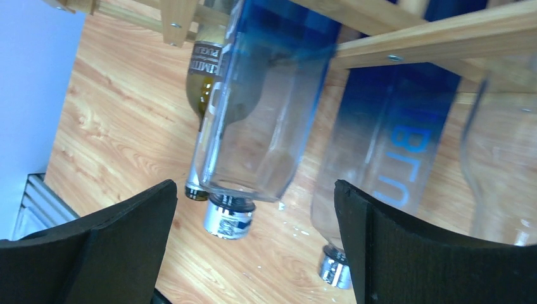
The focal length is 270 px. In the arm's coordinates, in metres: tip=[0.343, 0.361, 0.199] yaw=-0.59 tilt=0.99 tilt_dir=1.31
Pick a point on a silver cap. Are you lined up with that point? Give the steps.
Silver cap: at (228, 218)
Where the gripper would land if it went straight down: (270, 183)
Error right in the image ≈ -0.031 m
Error up in the image ≈ -0.024 m
Image right, in the arm's axes = (cos(yaw), sin(yaw)) = (cos(-0.59), sin(-0.59)) = (0.831, -0.556)
Image up, in the arm's axes = (-sin(yaw), cos(yaw)) = (0.556, 0.831)
Move = error right × image right + error up × image up = -0.031 × (0.831, -0.556) + (-0.024) × (0.556, 0.831) = (-0.039, -0.003) m
Target = tip + move = (0.343, 0.361) + (-0.039, -0.003) = (0.304, 0.358) m
Distance to move = √((-0.039)² + (-0.003)²) = 0.039 m
Lined up (within 0.02 m)? 0.039 ≥ 0.02, so no
